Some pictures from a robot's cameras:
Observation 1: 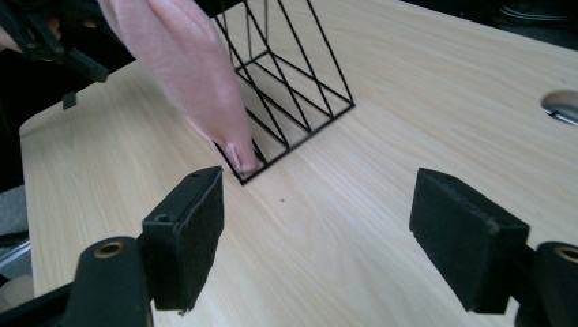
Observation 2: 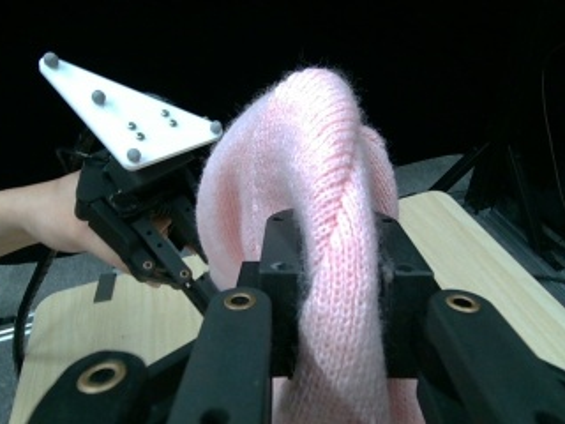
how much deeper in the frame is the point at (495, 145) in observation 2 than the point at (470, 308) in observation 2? 1304 mm
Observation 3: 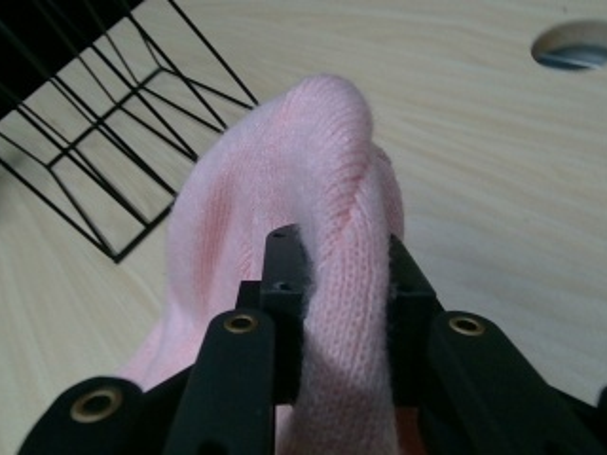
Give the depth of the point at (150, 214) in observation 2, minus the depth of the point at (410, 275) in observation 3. 164 mm
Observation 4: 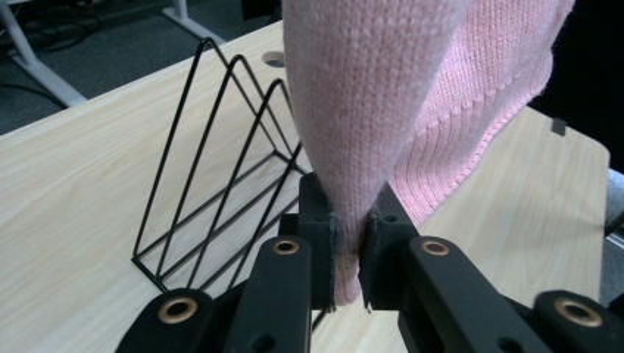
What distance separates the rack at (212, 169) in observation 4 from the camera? 363 mm
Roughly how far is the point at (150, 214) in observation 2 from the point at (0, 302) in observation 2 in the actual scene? 1432 mm
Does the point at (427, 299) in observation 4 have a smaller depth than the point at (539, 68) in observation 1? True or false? true
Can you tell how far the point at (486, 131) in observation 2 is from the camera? 1384 mm
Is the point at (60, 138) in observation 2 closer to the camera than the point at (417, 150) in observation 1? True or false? false
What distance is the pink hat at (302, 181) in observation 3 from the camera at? 90 mm
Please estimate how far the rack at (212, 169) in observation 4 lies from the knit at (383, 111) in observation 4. 323 mm
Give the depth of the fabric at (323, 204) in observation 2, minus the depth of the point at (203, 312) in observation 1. -160 mm
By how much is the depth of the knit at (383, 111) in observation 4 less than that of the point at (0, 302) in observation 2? 1264 mm
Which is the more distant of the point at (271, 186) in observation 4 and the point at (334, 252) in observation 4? the point at (271, 186) in observation 4
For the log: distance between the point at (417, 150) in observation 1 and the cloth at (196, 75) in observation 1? 218 mm
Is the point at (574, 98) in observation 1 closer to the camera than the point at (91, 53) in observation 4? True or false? true
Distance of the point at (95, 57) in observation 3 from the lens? 520 mm
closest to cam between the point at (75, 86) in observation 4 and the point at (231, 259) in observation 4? the point at (231, 259) in observation 4
